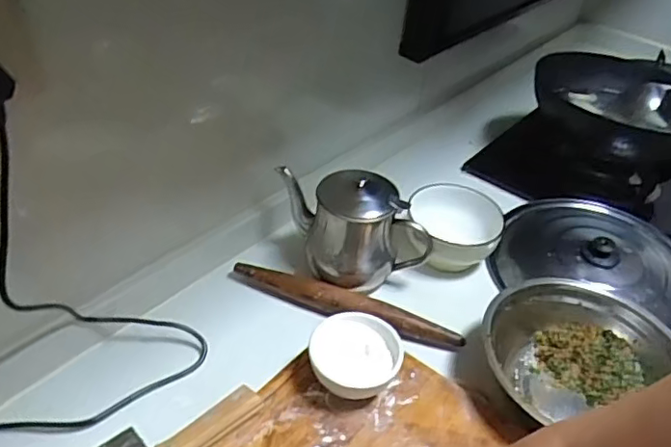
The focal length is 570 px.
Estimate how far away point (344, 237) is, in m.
0.696
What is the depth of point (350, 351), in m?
0.599
